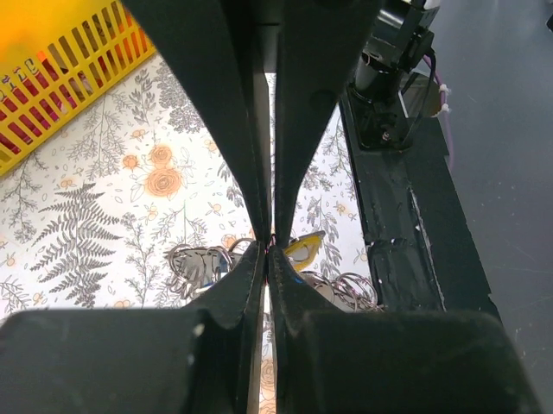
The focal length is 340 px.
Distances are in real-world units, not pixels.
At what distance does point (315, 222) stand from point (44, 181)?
1.114 feet

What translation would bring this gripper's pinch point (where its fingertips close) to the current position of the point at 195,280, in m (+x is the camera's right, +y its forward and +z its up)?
(-0.077, 0.212, -0.057)

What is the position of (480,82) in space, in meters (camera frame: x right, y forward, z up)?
(0.313, 0.497, 0.190)

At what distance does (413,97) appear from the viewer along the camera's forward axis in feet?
1.565

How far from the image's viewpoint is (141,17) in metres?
0.073

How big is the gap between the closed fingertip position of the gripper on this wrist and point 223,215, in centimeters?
25.6

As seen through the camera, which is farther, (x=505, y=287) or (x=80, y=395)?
(x=505, y=287)

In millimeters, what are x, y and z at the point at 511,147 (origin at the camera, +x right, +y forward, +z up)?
(321, 445, 83)

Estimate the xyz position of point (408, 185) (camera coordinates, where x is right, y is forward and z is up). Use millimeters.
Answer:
(171, 418, 30)

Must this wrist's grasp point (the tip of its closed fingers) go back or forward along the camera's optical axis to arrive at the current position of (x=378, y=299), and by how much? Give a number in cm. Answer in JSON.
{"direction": "forward", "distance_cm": 20.8}

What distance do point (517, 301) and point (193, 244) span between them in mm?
356

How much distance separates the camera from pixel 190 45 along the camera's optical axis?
0.260ft

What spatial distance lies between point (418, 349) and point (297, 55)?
71 millimetres

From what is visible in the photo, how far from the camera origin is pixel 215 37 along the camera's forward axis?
77 mm

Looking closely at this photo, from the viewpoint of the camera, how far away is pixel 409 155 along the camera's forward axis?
0.438 meters

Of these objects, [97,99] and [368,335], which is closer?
[368,335]

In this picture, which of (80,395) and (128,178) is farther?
(128,178)

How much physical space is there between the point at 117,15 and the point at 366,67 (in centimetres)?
32.0

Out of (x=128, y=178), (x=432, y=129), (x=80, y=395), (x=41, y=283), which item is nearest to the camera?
(x=80, y=395)

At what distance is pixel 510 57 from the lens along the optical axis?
20.50 inches

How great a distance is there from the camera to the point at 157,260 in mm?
375

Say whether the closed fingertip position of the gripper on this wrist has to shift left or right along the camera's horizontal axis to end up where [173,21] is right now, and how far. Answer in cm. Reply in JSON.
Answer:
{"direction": "left", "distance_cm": 2.0}

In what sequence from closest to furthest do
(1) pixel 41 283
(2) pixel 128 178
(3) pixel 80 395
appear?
(3) pixel 80 395 < (1) pixel 41 283 < (2) pixel 128 178

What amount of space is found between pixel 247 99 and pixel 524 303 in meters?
0.401

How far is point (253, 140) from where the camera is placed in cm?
10.8

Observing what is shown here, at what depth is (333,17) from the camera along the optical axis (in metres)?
0.072
